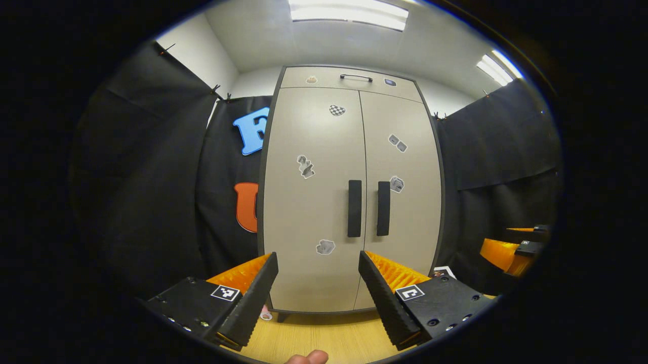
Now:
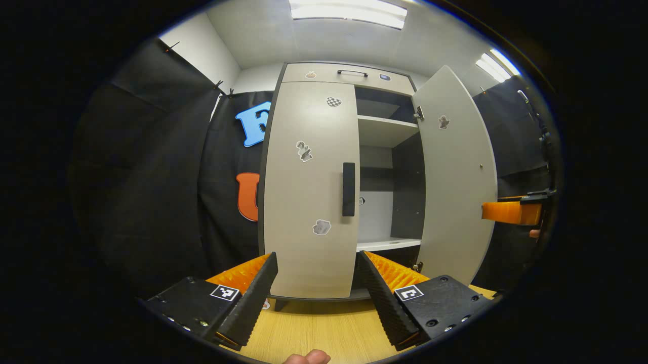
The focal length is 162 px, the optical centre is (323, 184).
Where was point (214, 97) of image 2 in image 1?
[211, 102]
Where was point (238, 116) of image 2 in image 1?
[235, 122]
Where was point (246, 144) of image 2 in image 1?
[244, 152]
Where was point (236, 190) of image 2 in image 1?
[234, 201]
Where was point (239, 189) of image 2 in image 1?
[237, 199]
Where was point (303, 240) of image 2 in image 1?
[306, 259]
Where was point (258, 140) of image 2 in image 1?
[256, 148]
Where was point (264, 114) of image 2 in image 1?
[262, 120]
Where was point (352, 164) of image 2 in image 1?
[357, 181]
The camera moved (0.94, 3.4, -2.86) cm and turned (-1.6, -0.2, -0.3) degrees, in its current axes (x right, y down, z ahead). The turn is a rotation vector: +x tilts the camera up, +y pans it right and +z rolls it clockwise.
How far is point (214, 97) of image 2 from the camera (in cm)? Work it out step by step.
Match in image 1: (211, 102)
Lens distortion: too large to triangulate
Depth ≈ 71.0 cm
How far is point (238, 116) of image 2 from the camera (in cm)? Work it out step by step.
Match in image 1: (235, 122)
Lens distortion: too large to triangulate
Depth ≈ 83.4 cm
